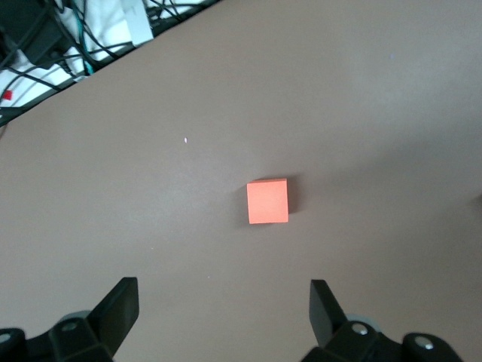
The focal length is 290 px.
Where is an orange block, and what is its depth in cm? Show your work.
Pixel: (267, 201)
Edge pixels: (266, 180), (269, 223)
Size in pixels = √((269 − 266)² + (223 − 180)²) = 43 px
Real size ≈ 6.7 cm
Distance = focal length × real size ÷ size in pixels = 290 × 6.7 ÷ 43 = 45.2 cm
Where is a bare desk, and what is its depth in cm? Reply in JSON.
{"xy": [376, 90], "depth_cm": 46.4}
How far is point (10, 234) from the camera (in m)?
0.575
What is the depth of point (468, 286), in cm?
46.7
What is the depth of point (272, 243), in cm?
50.6
